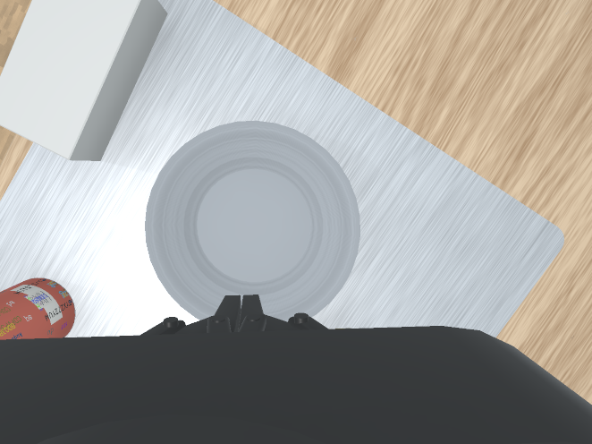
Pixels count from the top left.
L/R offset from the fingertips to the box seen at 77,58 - Left 10.6 cm
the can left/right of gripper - Left
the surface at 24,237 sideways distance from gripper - Left 17.4 cm
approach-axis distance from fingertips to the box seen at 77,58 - 10.1 cm
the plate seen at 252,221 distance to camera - 28.5 cm
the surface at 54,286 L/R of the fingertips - Left
